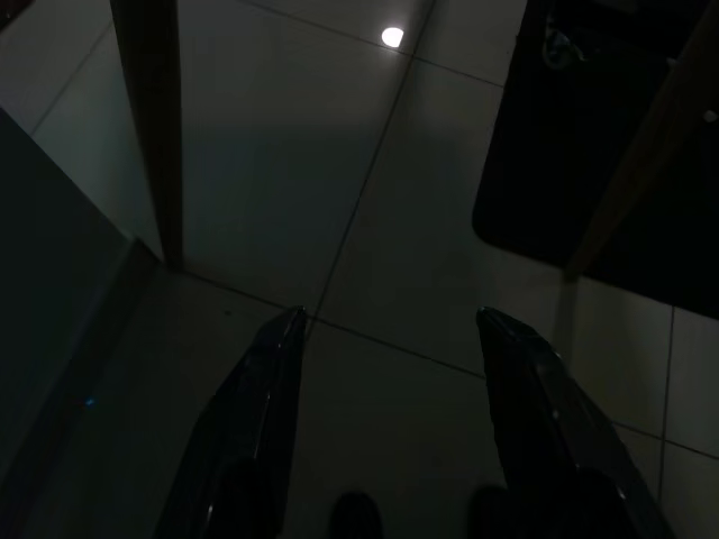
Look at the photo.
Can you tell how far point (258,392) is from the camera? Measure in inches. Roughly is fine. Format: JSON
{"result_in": 3}
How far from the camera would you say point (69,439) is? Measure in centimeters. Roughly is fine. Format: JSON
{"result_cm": 62}
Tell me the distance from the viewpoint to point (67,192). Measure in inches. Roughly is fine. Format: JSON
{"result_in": 19}
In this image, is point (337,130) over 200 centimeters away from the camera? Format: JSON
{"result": false}
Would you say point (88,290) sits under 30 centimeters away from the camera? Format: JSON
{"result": false}
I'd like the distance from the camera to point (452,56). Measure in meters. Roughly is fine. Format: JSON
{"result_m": 0.91}
